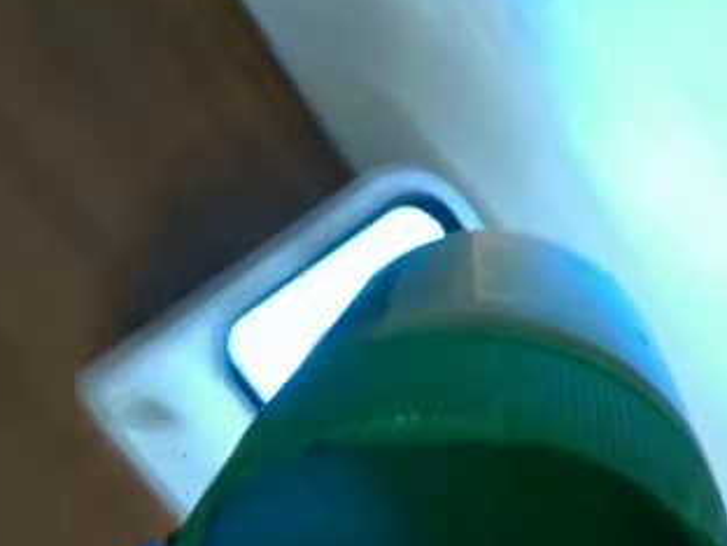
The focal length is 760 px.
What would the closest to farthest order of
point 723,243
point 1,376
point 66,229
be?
point 723,243, point 1,376, point 66,229

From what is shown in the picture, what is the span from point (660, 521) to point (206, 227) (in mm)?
243

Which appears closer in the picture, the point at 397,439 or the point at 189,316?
the point at 397,439

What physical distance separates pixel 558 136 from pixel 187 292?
14.3 centimetres

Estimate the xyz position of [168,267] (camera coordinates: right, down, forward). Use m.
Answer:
(-0.069, -0.002, 0.283)

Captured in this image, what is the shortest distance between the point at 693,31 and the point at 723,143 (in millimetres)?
31

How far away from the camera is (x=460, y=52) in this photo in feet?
0.82

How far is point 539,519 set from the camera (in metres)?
0.07

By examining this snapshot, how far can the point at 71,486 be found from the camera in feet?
0.82

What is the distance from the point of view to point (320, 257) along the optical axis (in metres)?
0.23

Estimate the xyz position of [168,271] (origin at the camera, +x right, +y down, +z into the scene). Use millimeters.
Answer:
(-69, 0, 283)

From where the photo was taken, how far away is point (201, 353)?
0.704ft

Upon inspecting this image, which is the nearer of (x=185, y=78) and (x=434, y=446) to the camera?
(x=434, y=446)

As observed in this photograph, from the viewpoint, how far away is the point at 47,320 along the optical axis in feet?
0.85

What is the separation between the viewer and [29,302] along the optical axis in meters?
0.26

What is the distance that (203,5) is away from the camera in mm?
315

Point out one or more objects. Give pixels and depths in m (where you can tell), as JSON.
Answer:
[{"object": "green-lidded container", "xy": [460, 528], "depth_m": 0.073}, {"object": "white scanner", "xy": [313, 313]}]

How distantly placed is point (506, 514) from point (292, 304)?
15.5 cm
